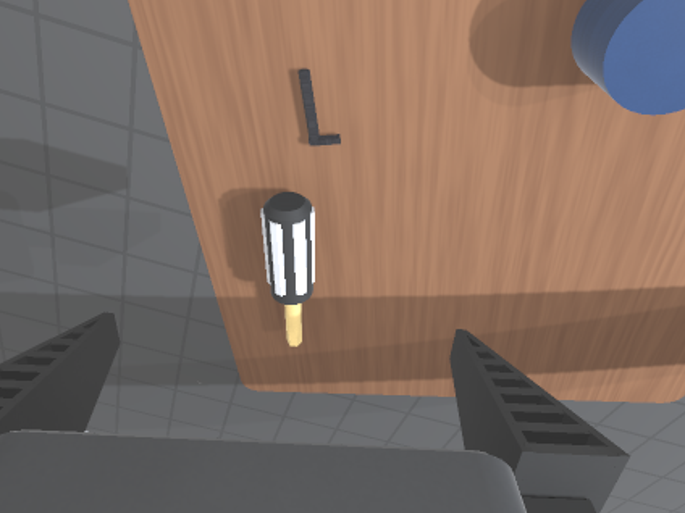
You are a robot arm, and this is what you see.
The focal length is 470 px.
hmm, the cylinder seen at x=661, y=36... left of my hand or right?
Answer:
Right
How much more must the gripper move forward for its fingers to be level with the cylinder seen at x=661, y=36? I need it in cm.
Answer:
5.8 cm
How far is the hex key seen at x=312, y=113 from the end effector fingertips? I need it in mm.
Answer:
101 mm
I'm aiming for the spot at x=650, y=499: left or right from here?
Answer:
Right
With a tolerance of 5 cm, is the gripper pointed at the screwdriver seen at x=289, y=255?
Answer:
Yes
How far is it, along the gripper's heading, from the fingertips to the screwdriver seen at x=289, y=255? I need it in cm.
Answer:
8.5 cm
